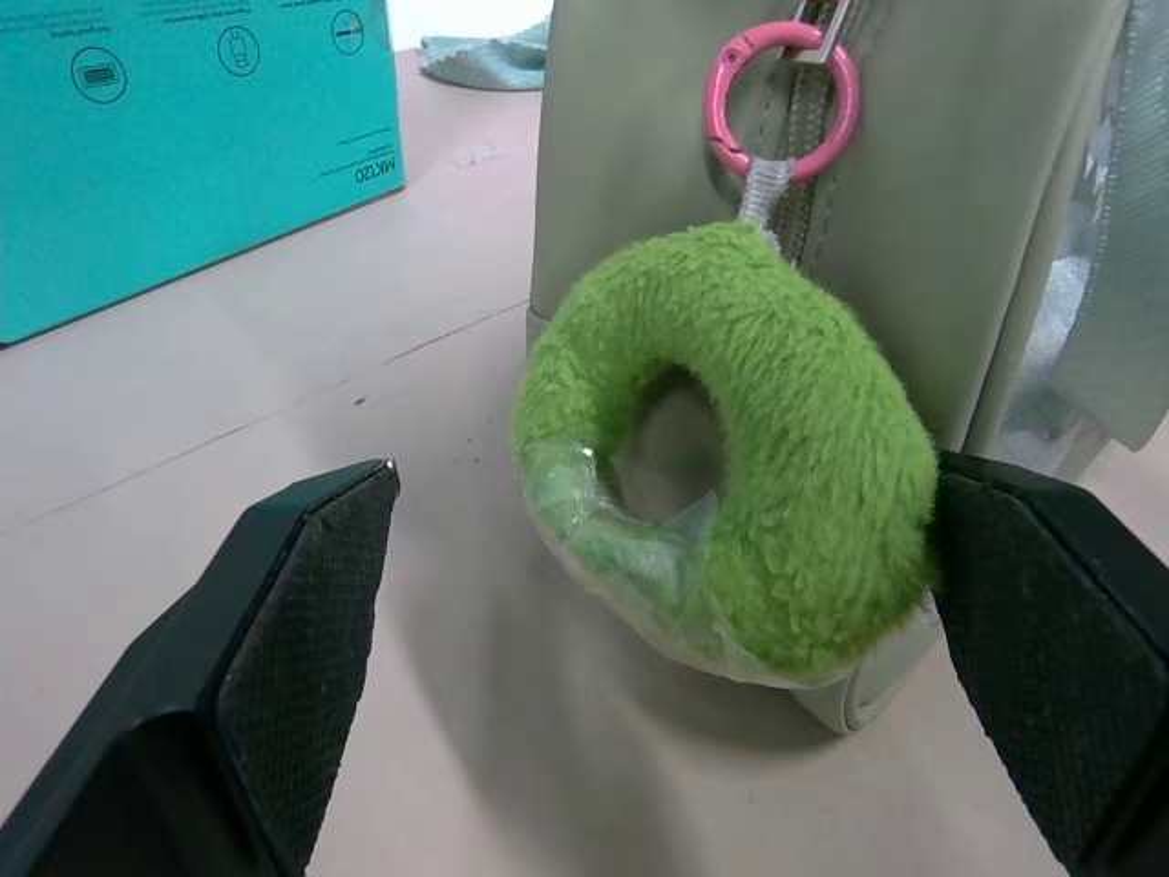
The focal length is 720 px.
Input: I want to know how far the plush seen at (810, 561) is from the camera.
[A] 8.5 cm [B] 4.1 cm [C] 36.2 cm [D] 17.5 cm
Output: A
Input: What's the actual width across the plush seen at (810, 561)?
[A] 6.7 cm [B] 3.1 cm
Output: A
